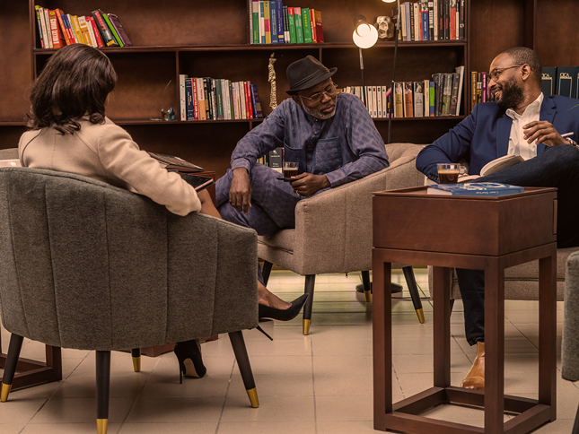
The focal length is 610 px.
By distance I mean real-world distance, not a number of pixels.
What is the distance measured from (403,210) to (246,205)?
1.24 meters

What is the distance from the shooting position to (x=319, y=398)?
193cm

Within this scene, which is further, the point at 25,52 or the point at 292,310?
the point at 25,52

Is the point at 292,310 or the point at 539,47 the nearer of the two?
the point at 292,310

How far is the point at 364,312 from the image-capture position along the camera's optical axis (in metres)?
3.06

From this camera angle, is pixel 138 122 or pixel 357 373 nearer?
pixel 357 373

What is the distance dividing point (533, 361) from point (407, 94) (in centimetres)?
222

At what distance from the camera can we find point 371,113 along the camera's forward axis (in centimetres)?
404

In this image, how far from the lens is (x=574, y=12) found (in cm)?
414

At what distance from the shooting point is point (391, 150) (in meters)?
3.17

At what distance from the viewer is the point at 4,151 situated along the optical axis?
8.15 feet

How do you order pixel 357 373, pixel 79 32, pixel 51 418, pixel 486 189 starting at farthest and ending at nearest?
1. pixel 79 32
2. pixel 357 373
3. pixel 51 418
4. pixel 486 189

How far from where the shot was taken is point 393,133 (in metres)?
4.31

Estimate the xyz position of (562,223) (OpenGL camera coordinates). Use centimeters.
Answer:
(97, -2, -218)

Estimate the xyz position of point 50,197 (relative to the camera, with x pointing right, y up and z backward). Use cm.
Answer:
(-59, 5, -151)

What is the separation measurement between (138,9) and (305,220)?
241cm

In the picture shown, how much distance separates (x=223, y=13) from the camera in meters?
4.21

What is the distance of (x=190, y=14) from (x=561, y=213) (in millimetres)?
2967

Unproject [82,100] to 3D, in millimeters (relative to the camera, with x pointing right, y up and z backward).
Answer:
(-544, 305, -1612)

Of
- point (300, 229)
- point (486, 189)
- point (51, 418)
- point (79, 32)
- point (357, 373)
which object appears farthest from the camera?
point (79, 32)

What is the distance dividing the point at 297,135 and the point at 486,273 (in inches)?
67.0

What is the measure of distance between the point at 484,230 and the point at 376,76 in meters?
2.99

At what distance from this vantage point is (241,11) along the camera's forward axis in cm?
421
